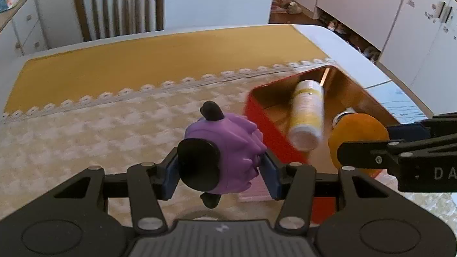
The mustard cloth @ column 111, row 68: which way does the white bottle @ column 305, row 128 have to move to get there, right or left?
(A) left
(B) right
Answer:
A
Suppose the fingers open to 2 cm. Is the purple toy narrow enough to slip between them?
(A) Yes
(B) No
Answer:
B
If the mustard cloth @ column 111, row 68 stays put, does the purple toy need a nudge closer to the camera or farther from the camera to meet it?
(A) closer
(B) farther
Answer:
B
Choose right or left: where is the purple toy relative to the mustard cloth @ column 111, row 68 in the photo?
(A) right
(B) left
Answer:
A
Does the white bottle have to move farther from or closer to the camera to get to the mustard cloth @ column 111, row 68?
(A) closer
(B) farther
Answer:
B
